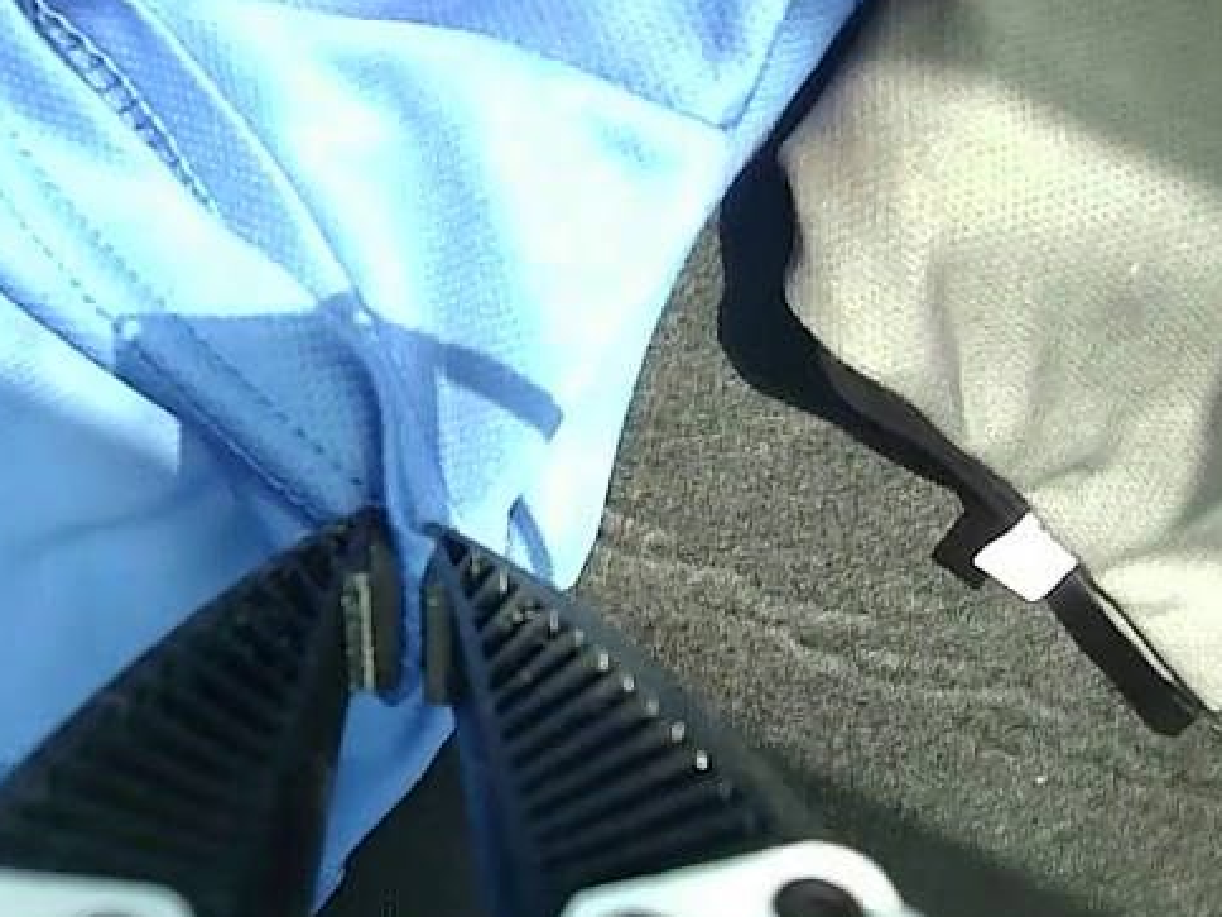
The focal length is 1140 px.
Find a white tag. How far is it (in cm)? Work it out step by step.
Pixel: (1028, 562)
Edge pixels: (1001, 583), (1051, 537)
Size in pixels = √((1051 - 1001)² + (583 - 537)²) = 68 px
Actual size ≈ 1.2 cm
Depth = focal length · actual size / size in pixels = 1140 · 1.2 / 68 = 20.1 cm
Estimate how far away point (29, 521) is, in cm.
18.2
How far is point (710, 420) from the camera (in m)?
0.210
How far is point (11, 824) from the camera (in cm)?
8.4
